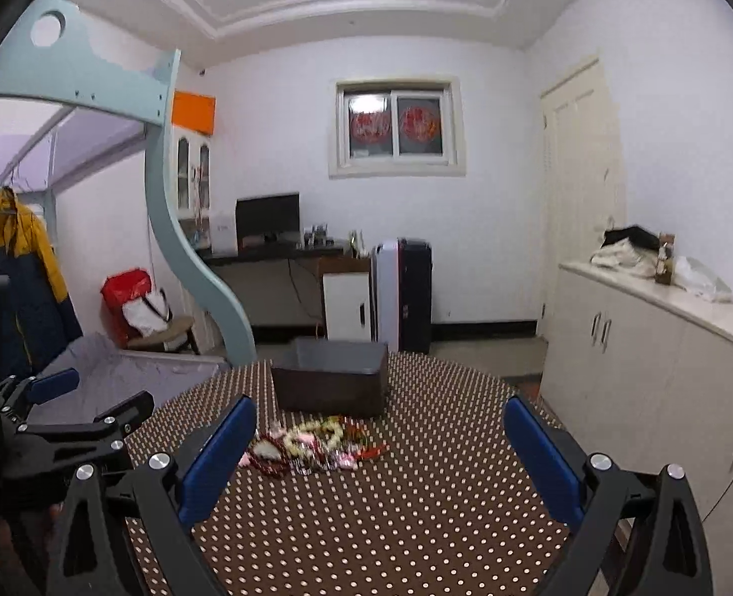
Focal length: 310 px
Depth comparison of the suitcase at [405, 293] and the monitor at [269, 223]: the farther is the monitor.
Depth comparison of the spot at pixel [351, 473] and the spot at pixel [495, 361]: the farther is the spot at pixel [495, 361].
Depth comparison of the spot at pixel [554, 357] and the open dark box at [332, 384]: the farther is the spot at pixel [554, 357].
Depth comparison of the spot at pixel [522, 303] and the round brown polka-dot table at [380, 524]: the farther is the spot at pixel [522, 303].
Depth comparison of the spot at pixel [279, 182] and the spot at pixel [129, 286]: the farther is the spot at pixel [279, 182].
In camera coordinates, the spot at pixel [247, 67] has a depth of 196 cm.
